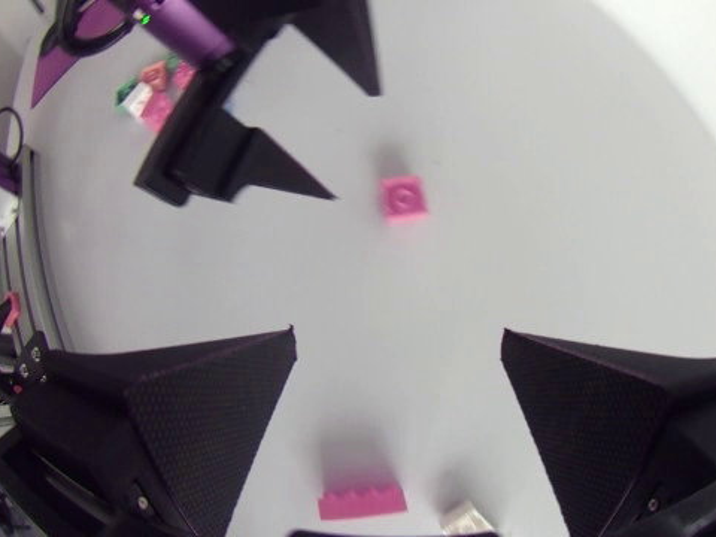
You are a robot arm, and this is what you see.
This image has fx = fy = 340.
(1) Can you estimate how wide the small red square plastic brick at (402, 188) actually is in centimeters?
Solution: Around 3.2 centimetres
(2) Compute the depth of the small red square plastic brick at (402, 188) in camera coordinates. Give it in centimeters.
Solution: Around 25.7 centimetres
